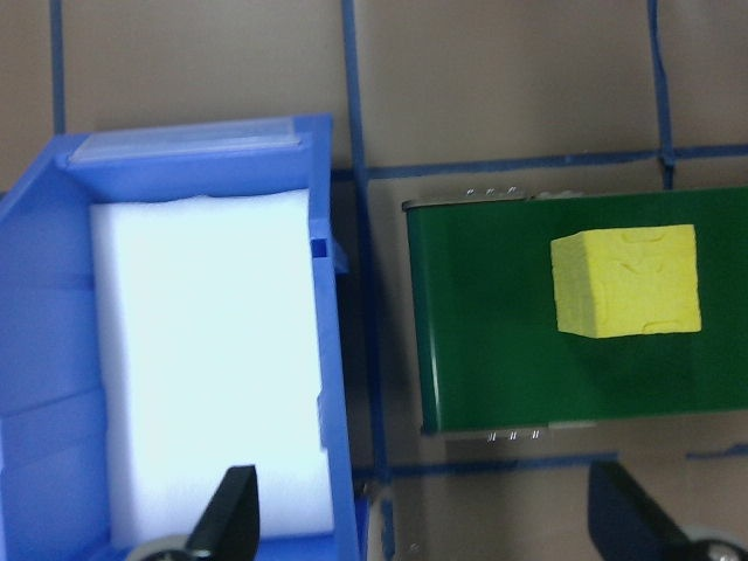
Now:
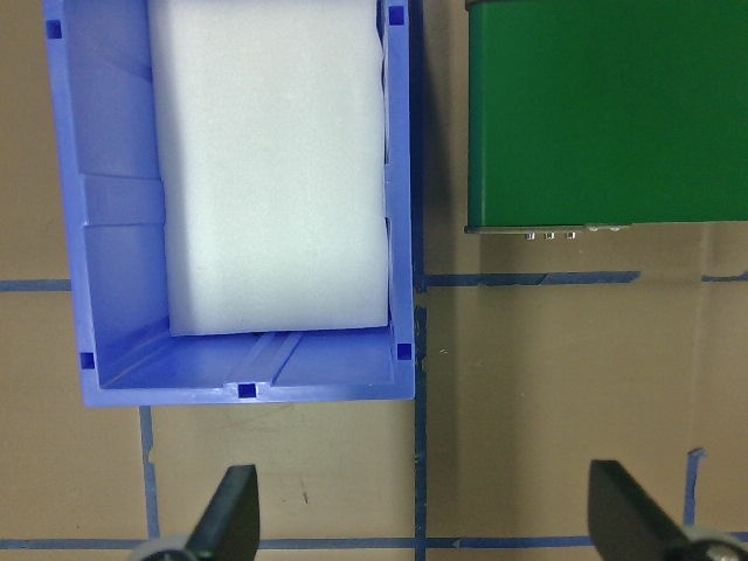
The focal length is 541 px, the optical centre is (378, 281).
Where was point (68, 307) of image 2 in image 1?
hidden
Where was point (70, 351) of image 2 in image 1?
hidden
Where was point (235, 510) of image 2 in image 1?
on the gripper
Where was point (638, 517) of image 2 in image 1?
on the gripper
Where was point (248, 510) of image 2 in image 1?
on the gripper
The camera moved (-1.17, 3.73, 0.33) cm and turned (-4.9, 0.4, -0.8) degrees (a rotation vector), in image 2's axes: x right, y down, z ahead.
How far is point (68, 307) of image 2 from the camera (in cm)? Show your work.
Same point in image 1: hidden, so can't triangulate
Depth by eye ≈ 46.7 cm
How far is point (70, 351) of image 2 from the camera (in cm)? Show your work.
Same point in image 1: hidden, so can't triangulate
Depth by eye ≈ 47.3 cm
